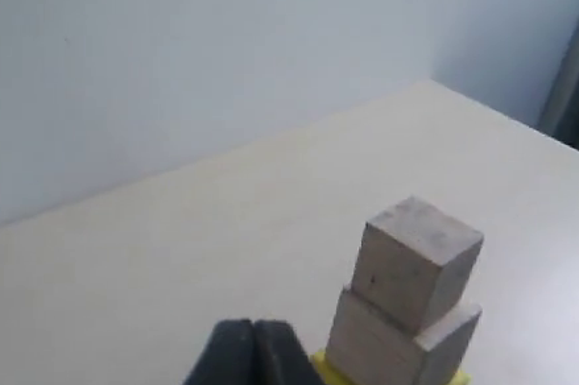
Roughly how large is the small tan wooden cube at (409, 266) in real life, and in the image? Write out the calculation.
Real size ~ 4.9 cm
Endpoints: (385, 310), (440, 213)
Size in pixels = sqrt((440 - 385)**2 + (310 - 213)**2) = 112 px
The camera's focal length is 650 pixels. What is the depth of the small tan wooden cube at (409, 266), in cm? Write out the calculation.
Depth = focal length * real size / size in pixels = 650 * 4.9 / 112 = 28.4 cm
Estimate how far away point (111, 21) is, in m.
0.562
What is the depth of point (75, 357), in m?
0.502
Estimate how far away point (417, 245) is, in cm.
26.6
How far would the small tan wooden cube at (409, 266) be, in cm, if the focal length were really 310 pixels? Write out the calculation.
Depth = focal length * real size / size in pixels = 310 * 4.9 / 112 = 13.6 cm
